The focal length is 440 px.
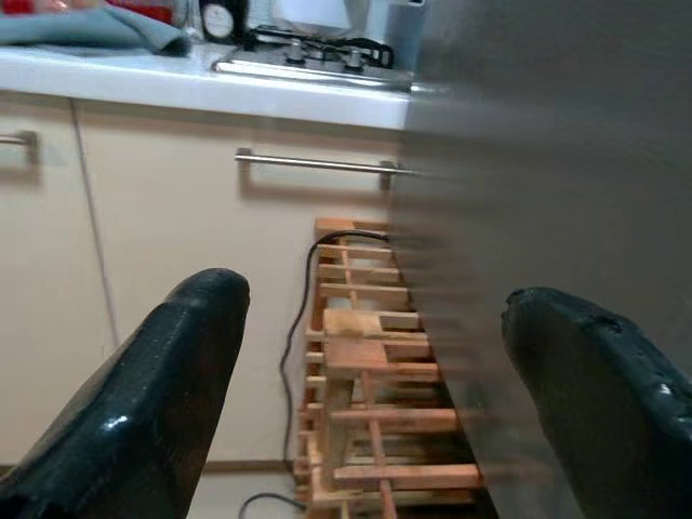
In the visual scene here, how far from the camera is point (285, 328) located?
65.0cm

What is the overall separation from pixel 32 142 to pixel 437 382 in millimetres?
511

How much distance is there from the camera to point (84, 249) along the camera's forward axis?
56.5cm

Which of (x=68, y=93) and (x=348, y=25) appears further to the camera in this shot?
(x=348, y=25)

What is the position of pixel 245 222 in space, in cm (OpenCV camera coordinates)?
(-12.9, -4.2, 56.0)

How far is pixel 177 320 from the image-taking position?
0.071m

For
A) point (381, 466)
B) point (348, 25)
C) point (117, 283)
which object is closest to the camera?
point (381, 466)

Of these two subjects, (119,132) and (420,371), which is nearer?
(420,371)

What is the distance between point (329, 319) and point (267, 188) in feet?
0.758

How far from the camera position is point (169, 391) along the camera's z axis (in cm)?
6.1

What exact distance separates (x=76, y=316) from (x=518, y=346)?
2.199ft

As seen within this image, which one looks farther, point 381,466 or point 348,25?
point 348,25

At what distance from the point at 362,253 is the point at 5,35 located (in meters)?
0.467

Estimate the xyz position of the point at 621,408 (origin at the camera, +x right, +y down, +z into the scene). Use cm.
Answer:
(4.1, 2.3, 6.5)

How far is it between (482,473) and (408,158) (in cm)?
31.4

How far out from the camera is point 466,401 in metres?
0.283

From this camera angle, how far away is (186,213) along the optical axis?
0.549m

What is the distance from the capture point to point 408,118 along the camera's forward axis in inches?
18.68

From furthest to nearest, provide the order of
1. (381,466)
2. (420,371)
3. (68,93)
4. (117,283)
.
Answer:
(117,283), (68,93), (420,371), (381,466)

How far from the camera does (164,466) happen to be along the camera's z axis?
0.061m

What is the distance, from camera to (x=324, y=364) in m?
0.335

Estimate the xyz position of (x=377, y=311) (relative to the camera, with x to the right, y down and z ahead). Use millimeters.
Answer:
(28, 51, 392)

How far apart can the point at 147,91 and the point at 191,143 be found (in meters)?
0.070
